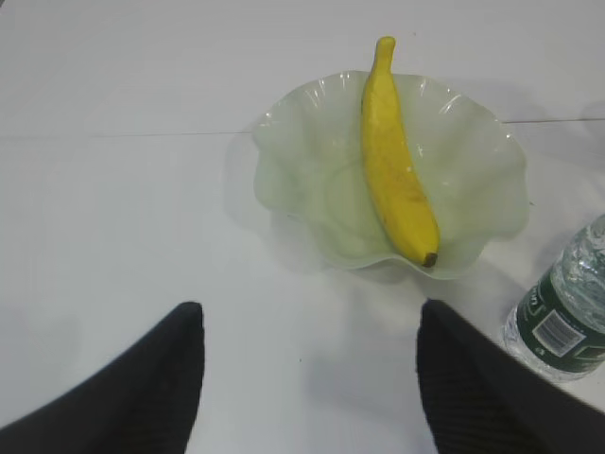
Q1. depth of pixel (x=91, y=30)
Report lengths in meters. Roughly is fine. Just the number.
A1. 0.55

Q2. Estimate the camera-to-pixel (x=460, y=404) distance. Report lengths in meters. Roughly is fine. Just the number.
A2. 0.09

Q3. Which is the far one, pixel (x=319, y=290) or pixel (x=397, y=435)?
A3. pixel (x=319, y=290)

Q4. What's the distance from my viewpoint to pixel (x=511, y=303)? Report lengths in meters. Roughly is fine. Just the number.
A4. 0.35

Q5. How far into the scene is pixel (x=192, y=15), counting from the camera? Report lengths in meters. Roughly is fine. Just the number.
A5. 0.58

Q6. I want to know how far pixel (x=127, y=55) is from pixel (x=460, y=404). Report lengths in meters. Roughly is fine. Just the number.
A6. 0.53

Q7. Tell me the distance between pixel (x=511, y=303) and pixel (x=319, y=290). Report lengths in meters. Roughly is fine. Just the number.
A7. 0.14

